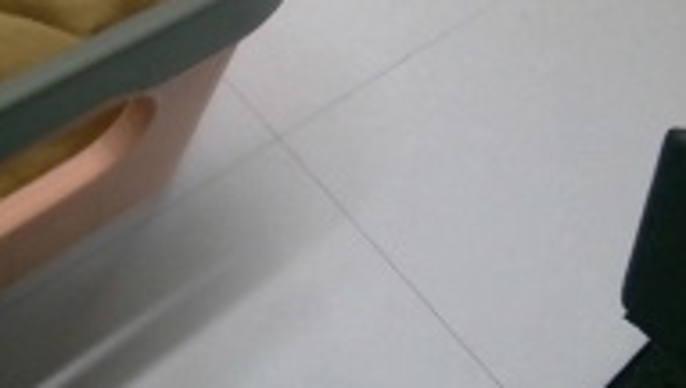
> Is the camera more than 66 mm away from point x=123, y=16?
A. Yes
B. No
A
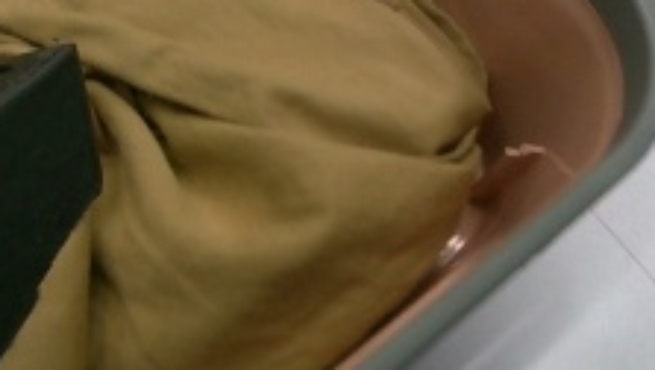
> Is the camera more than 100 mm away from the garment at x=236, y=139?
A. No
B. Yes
B
